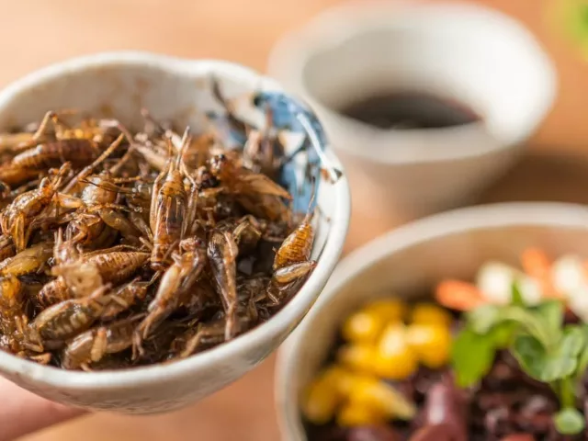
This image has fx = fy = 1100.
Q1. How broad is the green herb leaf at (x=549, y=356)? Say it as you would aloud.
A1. One centimetre

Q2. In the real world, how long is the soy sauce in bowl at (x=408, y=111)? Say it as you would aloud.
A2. Three centimetres

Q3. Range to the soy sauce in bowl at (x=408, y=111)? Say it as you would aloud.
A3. Twenty-five centimetres

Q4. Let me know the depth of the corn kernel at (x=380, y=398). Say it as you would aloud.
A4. Twenty centimetres

